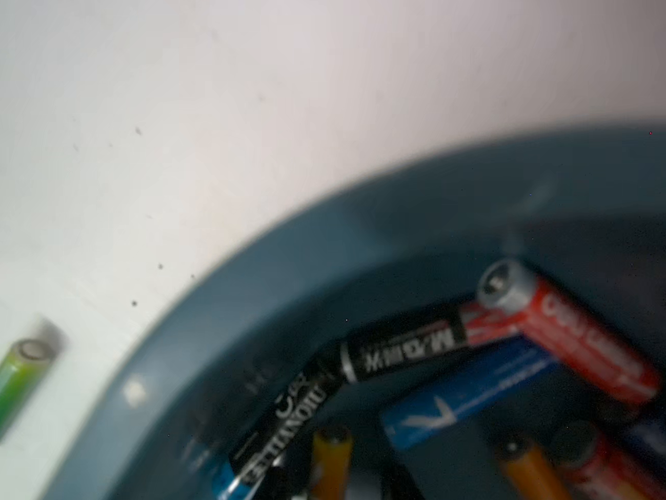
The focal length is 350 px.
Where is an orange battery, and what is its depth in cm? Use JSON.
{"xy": [526, 466], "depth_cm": 8.0}
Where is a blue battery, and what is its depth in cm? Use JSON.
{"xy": [468, 389], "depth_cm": 8.2}
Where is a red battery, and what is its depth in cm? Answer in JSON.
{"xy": [529, 304], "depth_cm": 7.1}
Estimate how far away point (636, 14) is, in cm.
7.2
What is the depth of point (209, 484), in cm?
9.8
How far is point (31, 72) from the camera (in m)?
0.088
